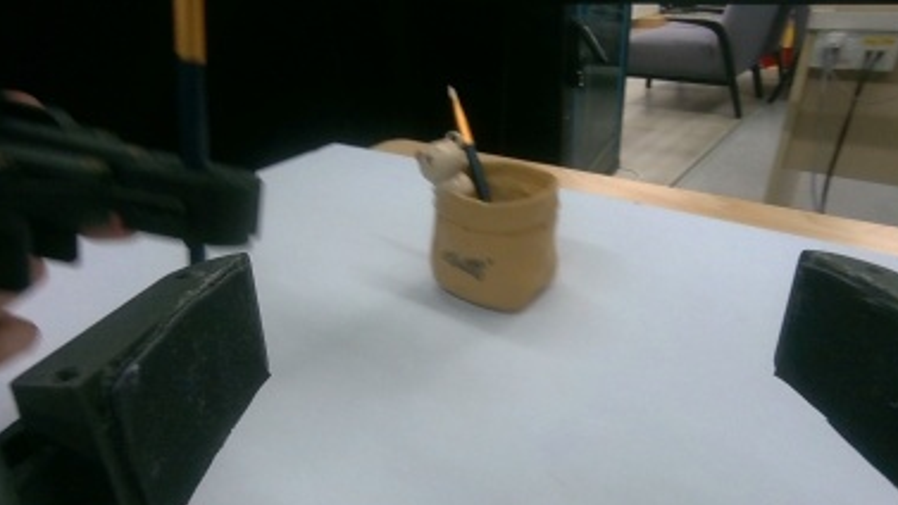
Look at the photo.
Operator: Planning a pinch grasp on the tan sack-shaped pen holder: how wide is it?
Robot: around 7.5 cm
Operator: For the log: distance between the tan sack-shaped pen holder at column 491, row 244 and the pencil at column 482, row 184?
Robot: around 4.9 cm
